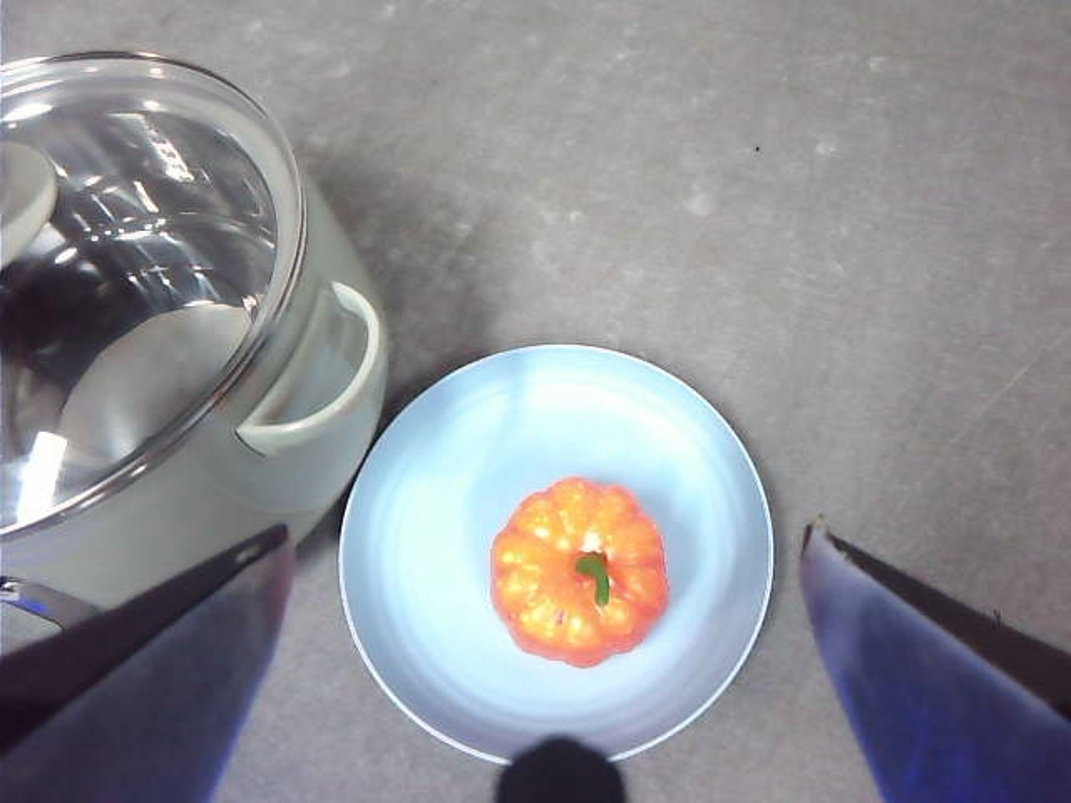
true width of the blue plate ... 20.2 cm
estimated 3D distance, the blue plate seen at (437, 501) to the table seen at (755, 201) ... 25.9 cm
